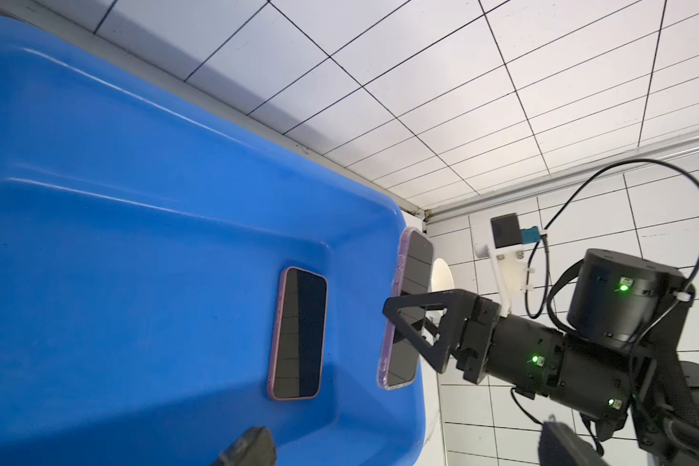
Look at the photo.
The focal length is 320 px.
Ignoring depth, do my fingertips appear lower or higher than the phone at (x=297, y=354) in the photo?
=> lower
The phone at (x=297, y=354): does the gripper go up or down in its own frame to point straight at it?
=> down
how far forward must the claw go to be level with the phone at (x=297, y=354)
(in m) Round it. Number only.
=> 0.24
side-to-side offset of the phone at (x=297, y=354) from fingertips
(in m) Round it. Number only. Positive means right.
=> -0.12
